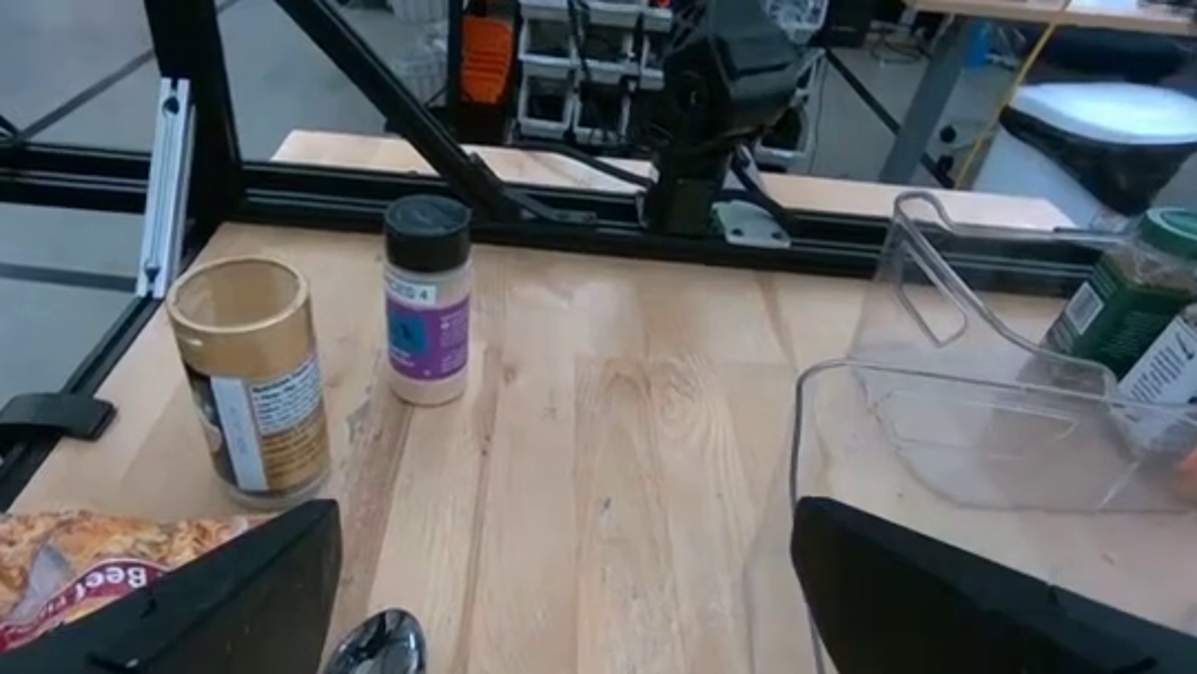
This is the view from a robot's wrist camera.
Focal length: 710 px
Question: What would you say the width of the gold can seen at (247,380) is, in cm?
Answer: 5.3

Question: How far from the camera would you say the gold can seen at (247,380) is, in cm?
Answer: 29.7

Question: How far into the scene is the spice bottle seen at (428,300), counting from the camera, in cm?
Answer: 36.8

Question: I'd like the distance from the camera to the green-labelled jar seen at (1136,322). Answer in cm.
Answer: 42.4

